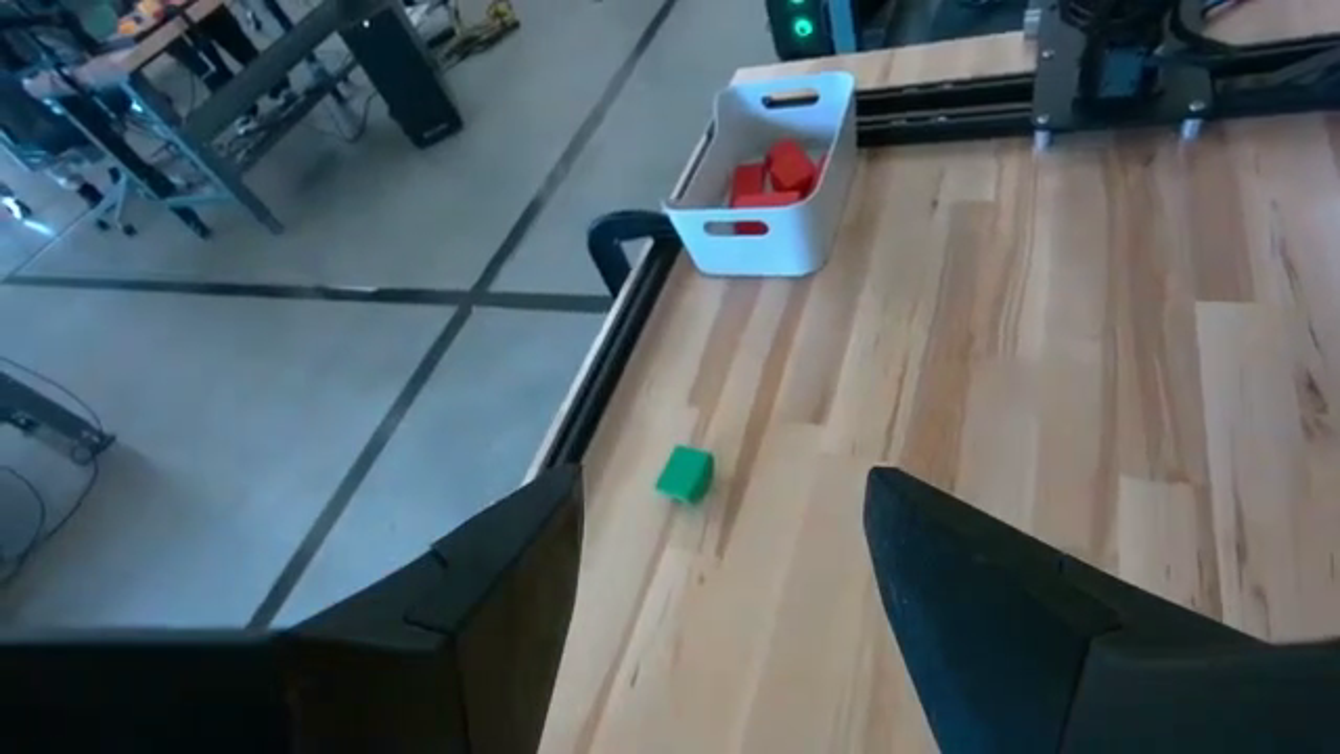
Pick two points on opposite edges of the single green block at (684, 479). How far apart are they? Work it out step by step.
Actual size ≈ 4.2 cm
Endpoints: (674, 501), (701, 448)
Apparent size = √((701 - 674)² + (501 - 448)²) = 59 px
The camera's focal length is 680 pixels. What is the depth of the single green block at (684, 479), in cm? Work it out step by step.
Distance from the camera = focal length · actual size / apparent size = 680 · 4.2 / 59 = 48.4 cm
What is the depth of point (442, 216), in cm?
277.1
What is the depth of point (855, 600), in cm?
40.6
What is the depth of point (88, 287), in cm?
351.7
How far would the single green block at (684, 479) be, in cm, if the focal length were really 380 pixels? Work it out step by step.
Distance from the camera = focal length · actual size / apparent size = 380 · 4.2 / 59 = 27.1 cm
